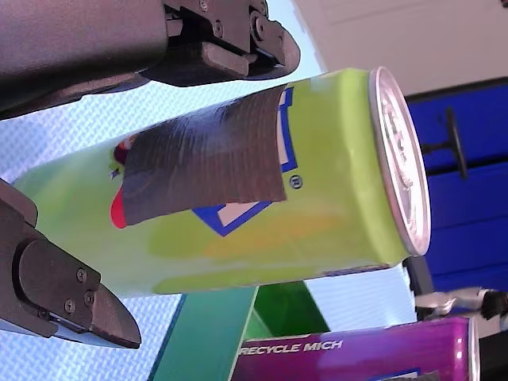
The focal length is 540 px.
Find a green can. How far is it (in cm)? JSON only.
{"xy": [294, 182], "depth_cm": 13.1}
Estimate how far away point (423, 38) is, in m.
2.194
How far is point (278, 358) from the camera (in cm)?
27.6
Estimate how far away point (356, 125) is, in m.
0.126
